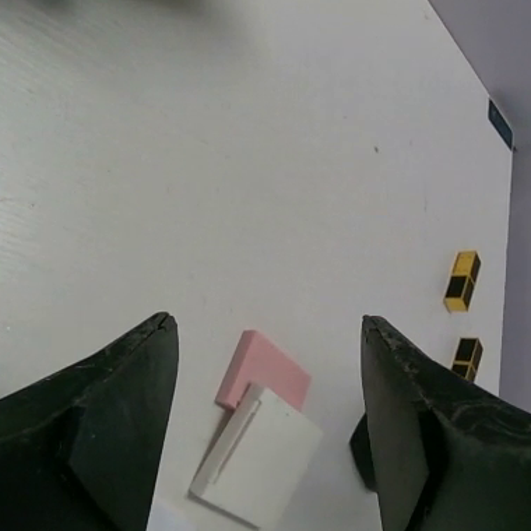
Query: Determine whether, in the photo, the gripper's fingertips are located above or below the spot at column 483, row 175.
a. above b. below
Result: b
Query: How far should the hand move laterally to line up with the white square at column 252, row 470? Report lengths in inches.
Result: 0.7 in left
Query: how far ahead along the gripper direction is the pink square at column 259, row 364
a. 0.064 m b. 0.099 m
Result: b
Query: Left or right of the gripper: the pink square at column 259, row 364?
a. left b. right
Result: a
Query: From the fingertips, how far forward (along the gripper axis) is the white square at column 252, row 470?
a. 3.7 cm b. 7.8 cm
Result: a
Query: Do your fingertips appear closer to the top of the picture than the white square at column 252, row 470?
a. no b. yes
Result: b
